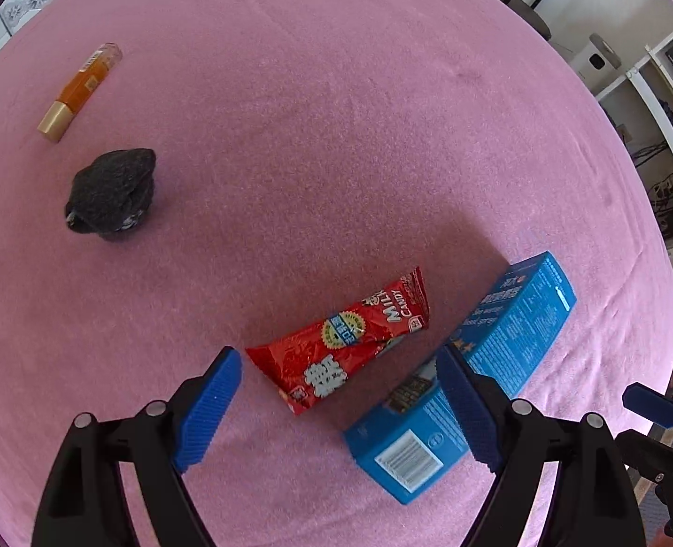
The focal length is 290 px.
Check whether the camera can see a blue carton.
Yes
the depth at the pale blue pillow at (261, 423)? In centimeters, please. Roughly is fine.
No pale blue pillow visible
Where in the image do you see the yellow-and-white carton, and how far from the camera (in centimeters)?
Not in the image
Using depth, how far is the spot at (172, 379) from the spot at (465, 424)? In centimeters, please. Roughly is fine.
16 cm
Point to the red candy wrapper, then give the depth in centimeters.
(347, 340), 15 cm
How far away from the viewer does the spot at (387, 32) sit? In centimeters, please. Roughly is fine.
22 cm
